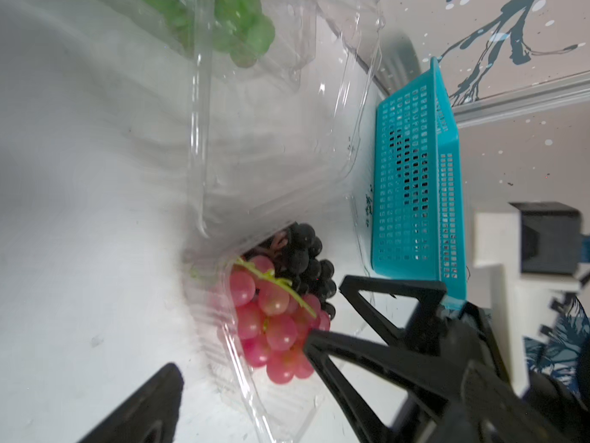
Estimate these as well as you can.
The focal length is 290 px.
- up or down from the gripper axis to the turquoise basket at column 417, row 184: Down.
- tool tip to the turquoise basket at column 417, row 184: 36 centimeters.
